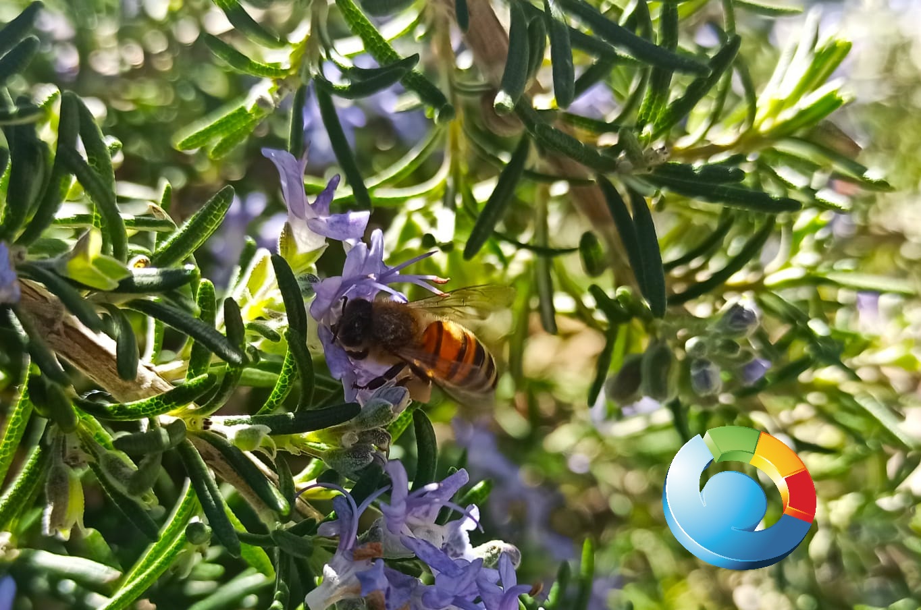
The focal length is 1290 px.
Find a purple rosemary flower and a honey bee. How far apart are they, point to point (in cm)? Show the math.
Purple rosemary flower: pixel (360, 286), depth ≈ 9.5 cm
Honey bee: pixel (425, 341), depth ≈ 10.8 cm
Offset across the image ≈ 0.6 cm
Depth offset = 10.8 − 9.5 = 1.3 cm
Straight-line distance = √(offset across the image² + depth offset²) = √(0.6² + 1.3²) = 1.4 cm
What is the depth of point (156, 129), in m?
0.15
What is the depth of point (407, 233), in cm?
13.3
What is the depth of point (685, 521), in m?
0.11
